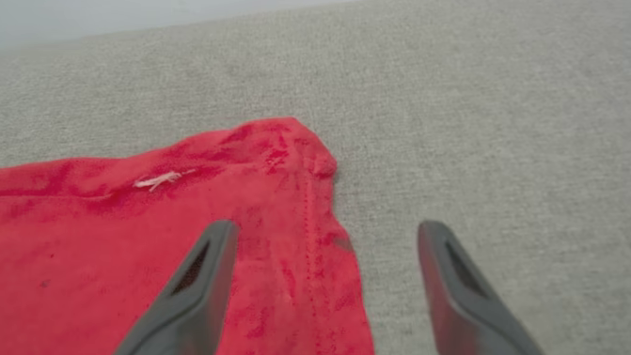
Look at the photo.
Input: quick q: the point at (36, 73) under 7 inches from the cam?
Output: nope
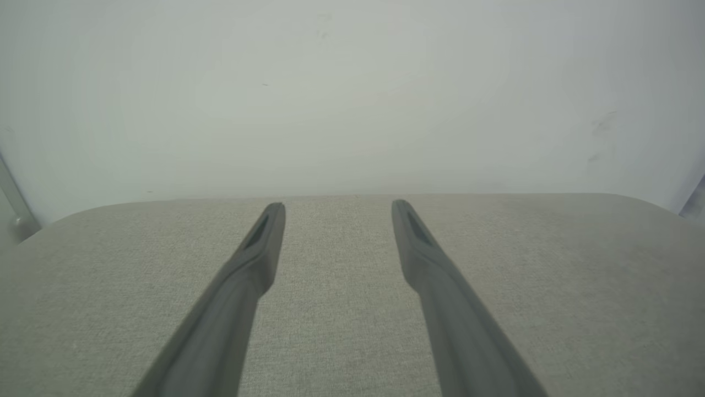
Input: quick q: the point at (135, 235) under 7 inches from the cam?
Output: nope
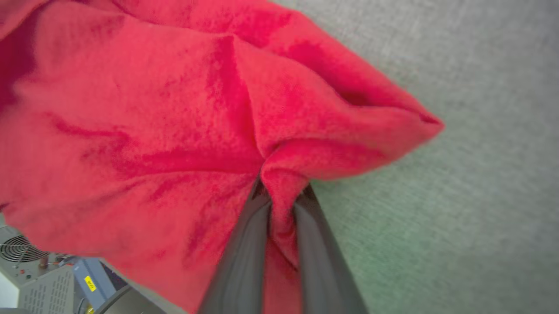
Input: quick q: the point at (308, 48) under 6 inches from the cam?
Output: yep
